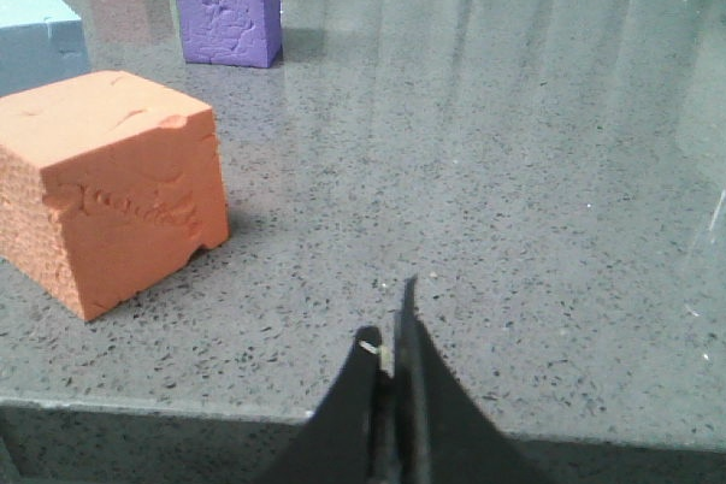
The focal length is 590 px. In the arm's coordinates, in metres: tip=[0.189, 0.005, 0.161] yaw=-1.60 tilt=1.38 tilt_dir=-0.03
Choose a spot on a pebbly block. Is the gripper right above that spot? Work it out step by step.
Pebbly block: pixel (36, 15)
Going straight down, the gripper lands: below the picture
Error right in the picture ≈ -0.175 m
Error up in the picture ≈ 0.221 m
Picture right, in the arm's axes = (cos(yaw), sin(yaw)) = (cos(-1.60), sin(-1.60)) = (-0.029, -1.000)
Picture up, in the arm's axes = (-sin(yaw), cos(yaw)) = (1.000, -0.029)
Move = error right × picture right + error up × picture up = -0.175 × (-0.029, -1.000) + 0.221 × (1.000, -0.029) = (0.226, 0.169) m
Goal = tip + move = (0.189, 0.005) + (0.226, 0.169) = (0.415, 0.174) m
Length of the move = √(0.226² + 0.169²) = 0.282 m
Lined up (within 0.02 m)? 0.282 ≥ 0.02, so no
